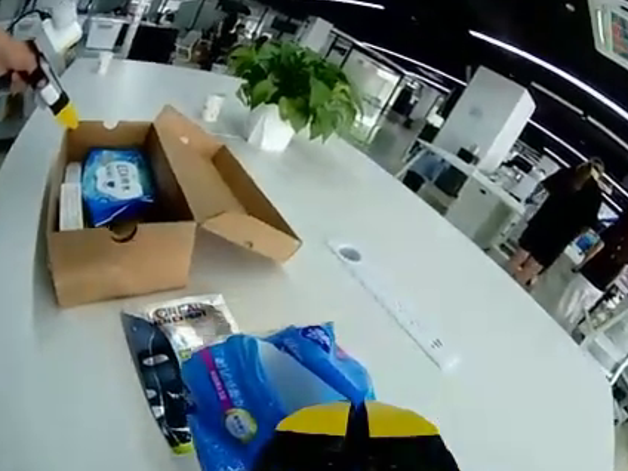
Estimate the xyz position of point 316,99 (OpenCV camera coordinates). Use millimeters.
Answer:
(-2, -323, 698)

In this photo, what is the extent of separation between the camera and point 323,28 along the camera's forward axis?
5.792 m

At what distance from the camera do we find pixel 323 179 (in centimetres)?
81.3

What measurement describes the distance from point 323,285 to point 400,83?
6641 mm

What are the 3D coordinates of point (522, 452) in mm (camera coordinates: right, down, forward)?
(277, 301, 282)

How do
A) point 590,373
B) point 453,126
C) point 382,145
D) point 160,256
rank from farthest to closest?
point 382,145 → point 453,126 → point 590,373 → point 160,256

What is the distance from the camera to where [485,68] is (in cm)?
462.3

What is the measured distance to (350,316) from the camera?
1.361 ft

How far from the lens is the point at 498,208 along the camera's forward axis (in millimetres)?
2820

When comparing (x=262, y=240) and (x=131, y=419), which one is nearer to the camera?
(x=131, y=419)

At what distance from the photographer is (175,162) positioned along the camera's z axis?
0.392 meters

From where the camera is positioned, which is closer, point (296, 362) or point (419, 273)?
point (296, 362)

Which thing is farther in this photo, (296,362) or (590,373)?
(590,373)

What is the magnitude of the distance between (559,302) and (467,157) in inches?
142.72

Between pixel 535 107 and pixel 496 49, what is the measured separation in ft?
5.588

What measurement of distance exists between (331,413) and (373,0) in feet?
20.089

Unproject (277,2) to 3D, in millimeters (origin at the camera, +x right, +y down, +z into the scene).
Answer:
(-996, -5133, 5477)

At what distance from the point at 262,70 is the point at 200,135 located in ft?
0.940

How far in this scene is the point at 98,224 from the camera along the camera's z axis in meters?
0.325

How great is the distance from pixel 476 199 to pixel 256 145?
2.785 metres

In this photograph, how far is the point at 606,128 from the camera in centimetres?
319.1

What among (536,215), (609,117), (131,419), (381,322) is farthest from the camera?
(609,117)

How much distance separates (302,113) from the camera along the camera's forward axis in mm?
730
